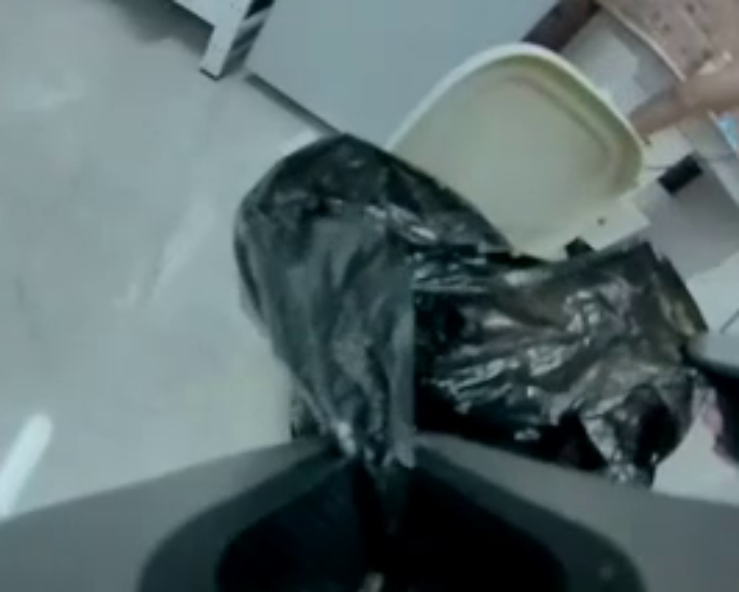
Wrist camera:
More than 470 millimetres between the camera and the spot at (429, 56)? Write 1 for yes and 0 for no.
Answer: 1
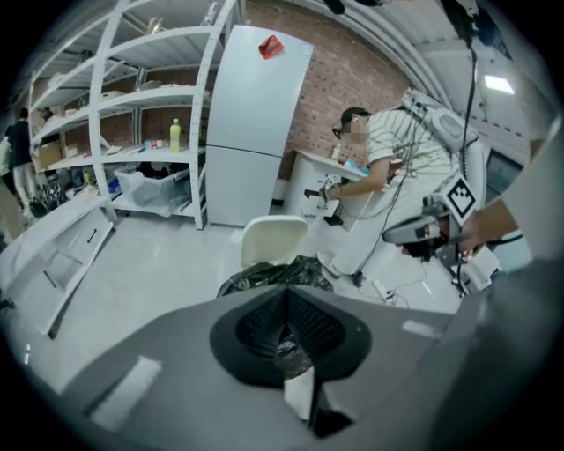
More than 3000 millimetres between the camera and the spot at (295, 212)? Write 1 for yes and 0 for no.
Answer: 0
